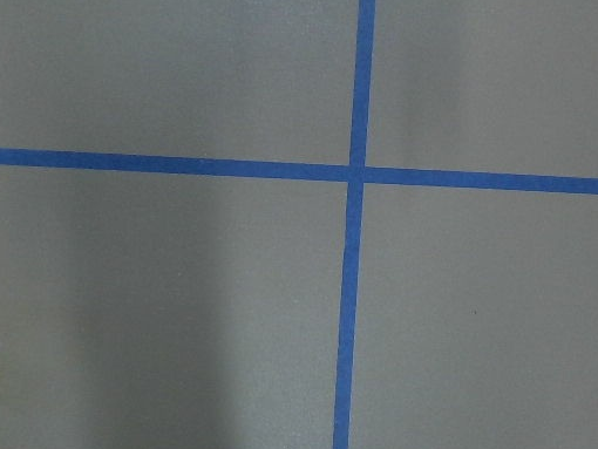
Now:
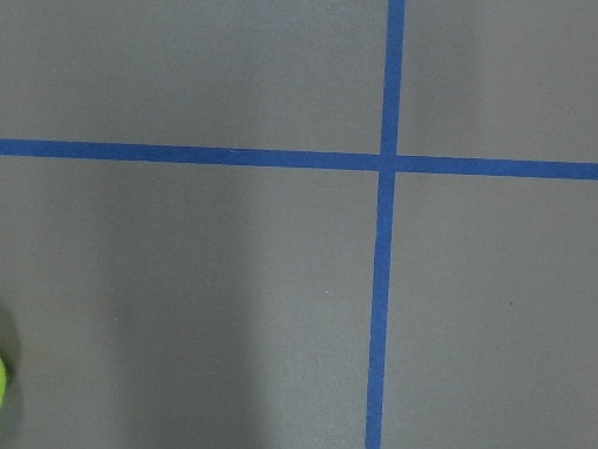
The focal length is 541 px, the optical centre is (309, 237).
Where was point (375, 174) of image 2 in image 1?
[344, 185]
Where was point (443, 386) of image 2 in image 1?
[410, 394]
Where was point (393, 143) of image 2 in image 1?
[362, 154]
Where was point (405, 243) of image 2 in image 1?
[373, 253]
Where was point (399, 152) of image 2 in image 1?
[367, 164]
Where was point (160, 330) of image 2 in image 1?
[127, 339]
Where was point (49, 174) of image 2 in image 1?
[15, 181]
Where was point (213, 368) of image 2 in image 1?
[182, 378]
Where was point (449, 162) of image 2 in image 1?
[416, 174]
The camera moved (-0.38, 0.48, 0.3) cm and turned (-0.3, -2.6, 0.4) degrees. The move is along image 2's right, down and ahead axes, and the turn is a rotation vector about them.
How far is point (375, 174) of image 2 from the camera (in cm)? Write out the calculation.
In image 1: (344, 185)
Lens distortion: small
Corrected for the turn = (344, 185) rotated by (0.3, 2.6, -0.4) degrees = (368, 182)
Disparity in y = 182 - 174 = 8 px, too small to triangulate
Estimated depth ~ 33.4 cm
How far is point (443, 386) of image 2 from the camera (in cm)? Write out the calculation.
In image 1: (410, 394)
Lens distortion: small
Corrected for the turn = (410, 394) rotated by (0.3, 2.6, -0.4) degrees = (437, 392)
Disparity in x = 437 - 443 = -6 px, too small to triangulate
Estimated depth ~ 34.5 cm
